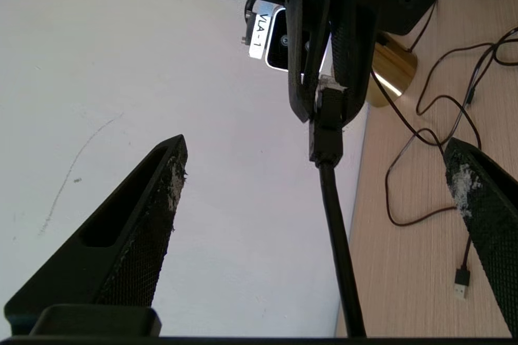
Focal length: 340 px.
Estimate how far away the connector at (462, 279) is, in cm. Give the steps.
Physical size ≈ 3.2 cm
Edges: (459, 298), (464, 268)
Apparent size = √((464 - 459)² + (298 - 268)²) = 30 px
Depth = focal length · physical size / apparent size = 340 · 3.2 / 30 = 36.3 cm
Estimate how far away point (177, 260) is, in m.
0.384
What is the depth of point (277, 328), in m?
0.421
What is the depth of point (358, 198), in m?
0.570
